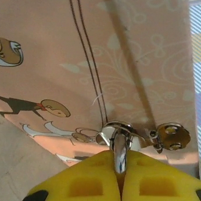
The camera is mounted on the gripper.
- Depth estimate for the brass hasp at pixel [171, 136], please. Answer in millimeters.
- 85mm
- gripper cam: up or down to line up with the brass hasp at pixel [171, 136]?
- Up
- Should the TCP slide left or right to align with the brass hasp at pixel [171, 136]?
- Right
